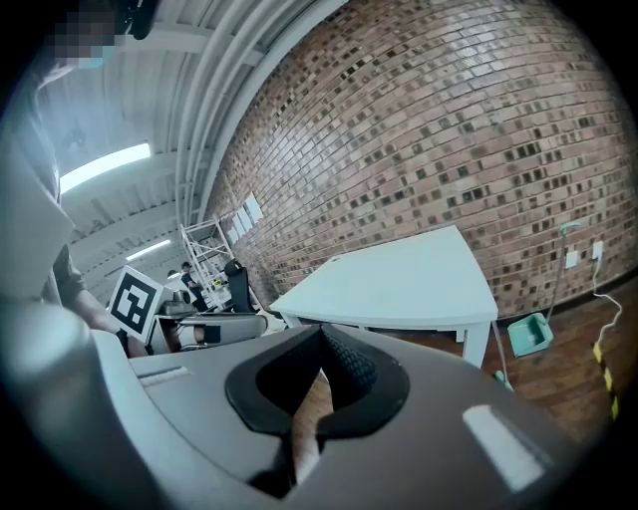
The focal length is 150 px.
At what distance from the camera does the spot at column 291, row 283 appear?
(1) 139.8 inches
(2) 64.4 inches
(2)
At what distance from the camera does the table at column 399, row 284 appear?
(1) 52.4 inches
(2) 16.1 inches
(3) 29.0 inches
(2)
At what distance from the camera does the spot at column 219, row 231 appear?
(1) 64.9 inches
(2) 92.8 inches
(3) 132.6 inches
(2)
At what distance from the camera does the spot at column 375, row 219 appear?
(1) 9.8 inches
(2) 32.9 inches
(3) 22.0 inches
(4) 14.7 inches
(2)
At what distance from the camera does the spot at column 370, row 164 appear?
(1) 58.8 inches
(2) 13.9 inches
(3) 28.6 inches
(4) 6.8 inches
(3)
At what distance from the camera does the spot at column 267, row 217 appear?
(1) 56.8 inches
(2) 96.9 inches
(1)
